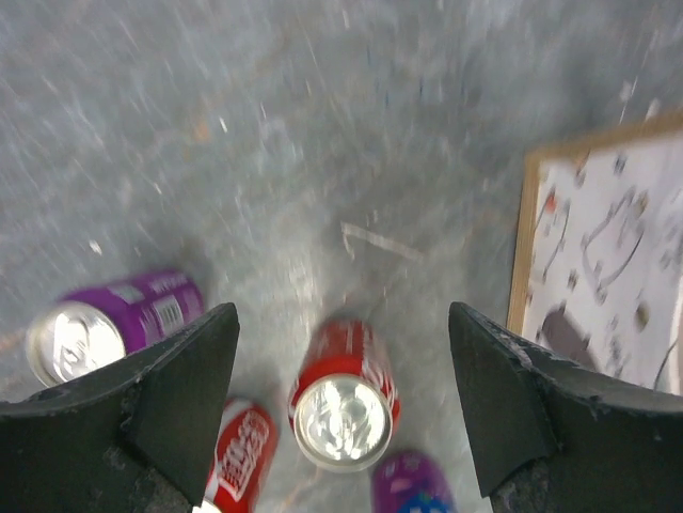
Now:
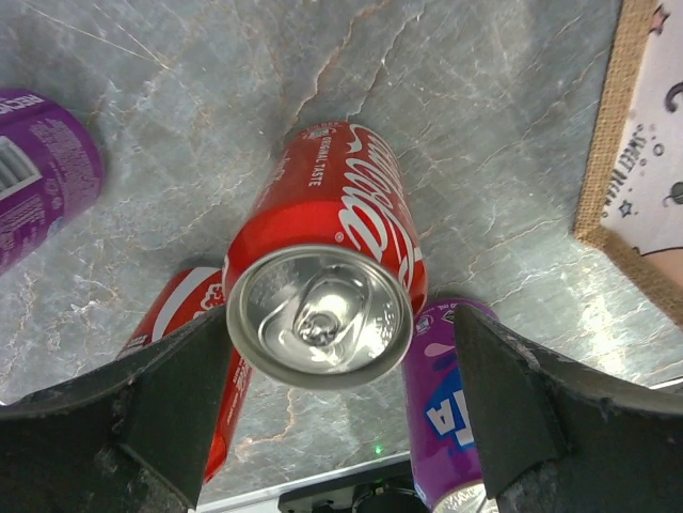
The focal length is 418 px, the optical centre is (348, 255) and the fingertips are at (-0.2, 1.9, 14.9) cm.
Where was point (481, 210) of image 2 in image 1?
[436, 389]
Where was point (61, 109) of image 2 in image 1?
[194, 286]
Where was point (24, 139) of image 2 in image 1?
[180, 300]
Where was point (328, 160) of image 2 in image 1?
[353, 339]
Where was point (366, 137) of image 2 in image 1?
[371, 332]
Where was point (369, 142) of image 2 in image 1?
[373, 335]
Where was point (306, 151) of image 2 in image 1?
[339, 335]
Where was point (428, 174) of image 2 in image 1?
[404, 362]
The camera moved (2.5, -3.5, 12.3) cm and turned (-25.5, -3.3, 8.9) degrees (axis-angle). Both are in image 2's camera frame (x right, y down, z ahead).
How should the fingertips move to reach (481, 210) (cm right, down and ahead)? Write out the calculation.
Same point in image 1: (436, 389)
Lens distortion: small
Corrected for the turn = (436, 389) rotated by (25.5, 3.3, -8.9) degrees = (463, 183)
Disparity in y = 183 − 210 = -27 px
Pixels from centre = 183 − 255 = -72 px
Depth = (focal length × move down − pixels from centre × move ahead) ÷ disparity = (418 × (-3.5) − (-72) × 12.3) ÷ (-27) = (-1463 − (-885.6)) ÷ (-27) = -577.4 ÷ (-27) = 21.4 cm
Right of the camera = (x − centre x) × depth ÷ focal length = (481 − 348) × 21.4 ÷ 418 = 6.8 cm
Down from the camera = (y − centre y) × depth ÷ focal length = (210 − 255) × 21.4 ÷ 418 = -2.3 cm
From the fingertips = (right, down, depth) − fingertips = (6.8, -2.3, 21.4) − (-0.2, 1.9, 14.9) = (7.0, -4.2, 6.5) cm
Between the fingers? no
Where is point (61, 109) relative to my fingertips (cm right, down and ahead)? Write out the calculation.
Same point in image 1: (194, 286)
Lens distortion: small
Corrected for the turn = (194, 286) rotated by (25.5, 3.3, -8.9) degrees = (205, 118)
Disparity in x = 205 − 61 = 144 px
Pixels from centre = 205 − 348 = -143 px
Depth = (focal length × move right − pixels from centre × move ahead) ÷ disparity = (418 × 2.5 − (-143) × 12.3) ÷ 144 = (1045 − (-1758.9)) ÷ 144 = 2803.9 ÷ 144 = 19.5 cm
Right of the camera ≈ -13.6 cm
Down from the camera ≈ -6.9 cm
From the fingertips = (right, down, depth) − fingertips = (-13.6, -6.9, 19.5) − (-0.2, 1.9, 14.9) = (-13.4, -8.8, 4.6) cm
Between the fingers? no
